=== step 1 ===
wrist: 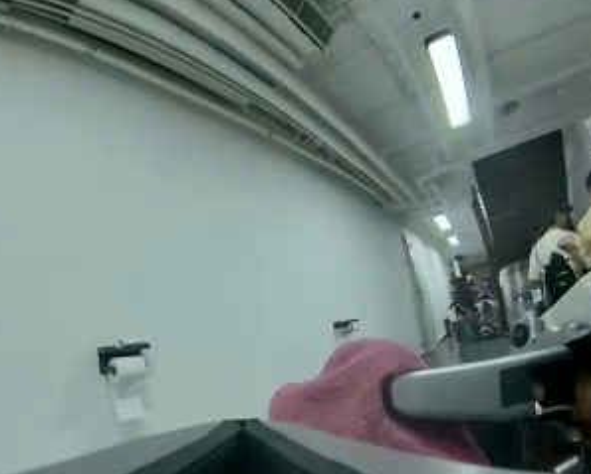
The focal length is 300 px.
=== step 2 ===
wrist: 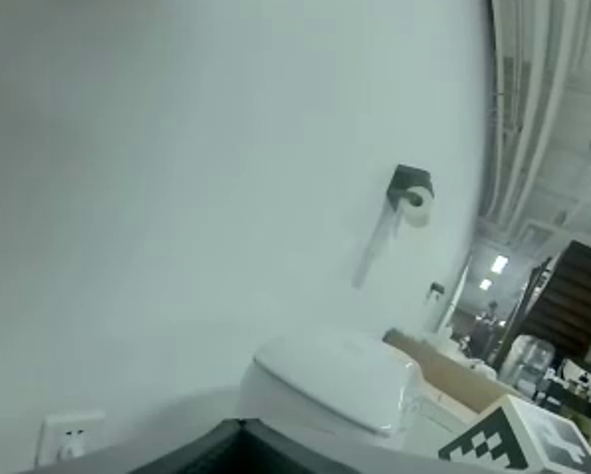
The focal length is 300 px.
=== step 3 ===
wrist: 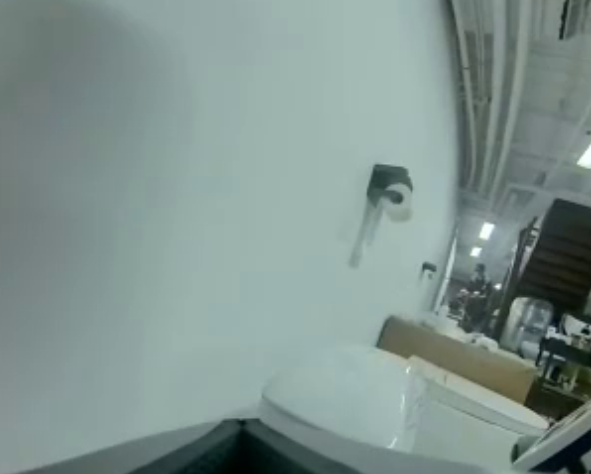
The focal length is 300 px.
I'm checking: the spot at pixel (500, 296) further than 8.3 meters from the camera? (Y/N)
N
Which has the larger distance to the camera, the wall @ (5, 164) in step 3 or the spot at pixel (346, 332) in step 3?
the spot at pixel (346, 332) in step 3
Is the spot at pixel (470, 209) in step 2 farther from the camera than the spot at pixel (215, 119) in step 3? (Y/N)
Y
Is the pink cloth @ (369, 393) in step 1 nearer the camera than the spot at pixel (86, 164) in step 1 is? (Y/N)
Y
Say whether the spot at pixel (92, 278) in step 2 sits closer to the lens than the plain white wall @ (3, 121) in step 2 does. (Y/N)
N
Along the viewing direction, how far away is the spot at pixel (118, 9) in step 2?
0.22 meters
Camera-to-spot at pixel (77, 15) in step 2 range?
0.19 meters
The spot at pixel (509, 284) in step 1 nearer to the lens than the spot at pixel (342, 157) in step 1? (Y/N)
N
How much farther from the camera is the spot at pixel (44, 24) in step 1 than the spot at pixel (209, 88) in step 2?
0.62 meters
